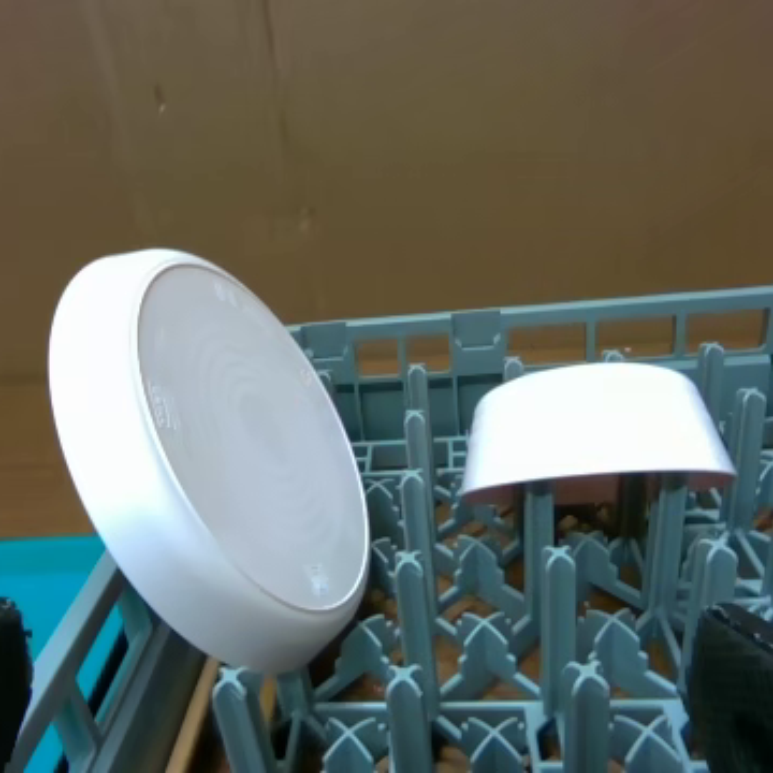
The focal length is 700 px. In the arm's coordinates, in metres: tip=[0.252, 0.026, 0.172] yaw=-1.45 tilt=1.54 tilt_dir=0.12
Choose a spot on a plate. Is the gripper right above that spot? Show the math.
Plate: at (213, 464)
Where the gripper would land: below the image
Error right in the image ≈ -0.058 m
Error up in the image ≈ 0.137 m
Image right, in the arm's axes = (cos(yaw), sin(yaw)) = (cos(-1.45), sin(-1.45)) = (0.121, -0.993)
Image up, in the arm's axes = (-sin(yaw), cos(yaw)) = (0.993, 0.121)
Move = error right · image right + error up · image up = -0.058 · (0.121, -0.993) + 0.137 · (0.993, 0.121) = (0.129, 0.074) m
Goal = tip + move = (0.252, 0.026) + (0.129, 0.074) = (0.381, 0.100) m
Length of the move = √(0.129² + 0.074²) = 0.149 m
Lined up (within 0.02 m)? 0.149 ≥ 0.02, so no
